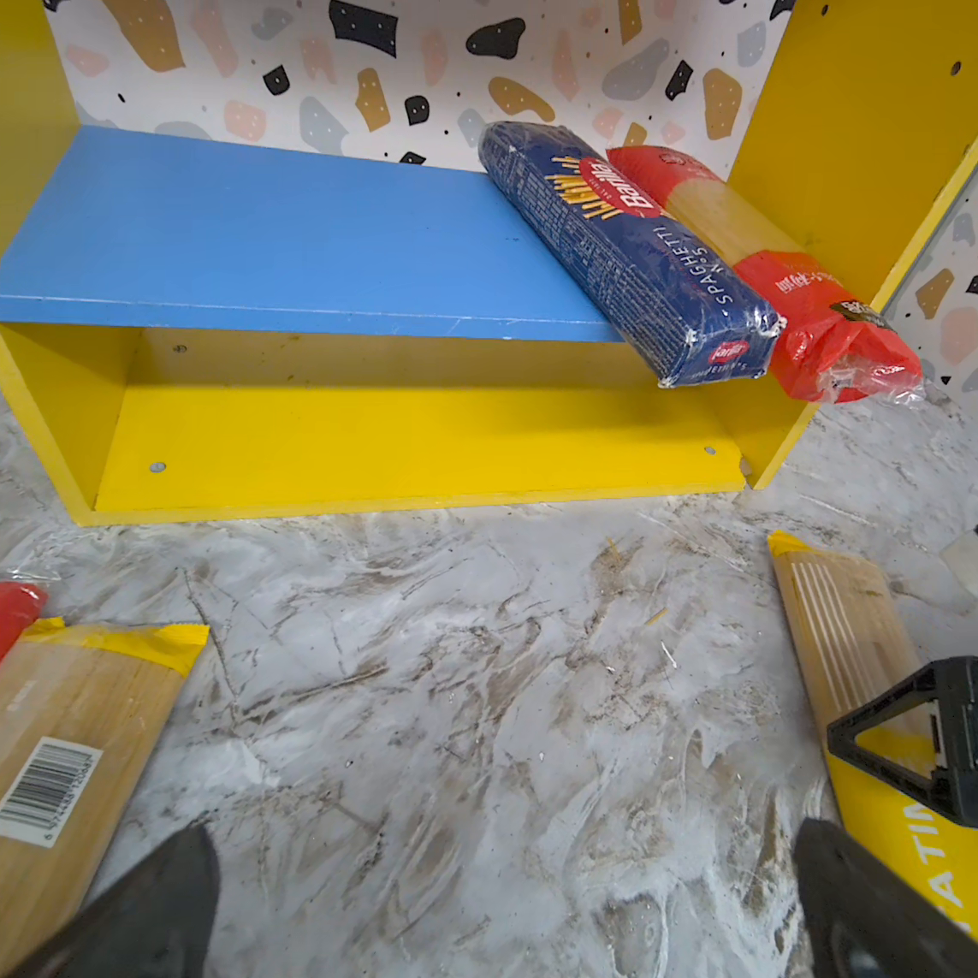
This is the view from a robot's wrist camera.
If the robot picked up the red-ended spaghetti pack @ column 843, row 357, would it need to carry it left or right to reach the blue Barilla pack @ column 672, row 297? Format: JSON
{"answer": "left"}
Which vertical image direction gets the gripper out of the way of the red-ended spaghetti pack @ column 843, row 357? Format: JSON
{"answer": "down"}
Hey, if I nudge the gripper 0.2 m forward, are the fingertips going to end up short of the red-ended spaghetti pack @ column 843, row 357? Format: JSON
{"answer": true}
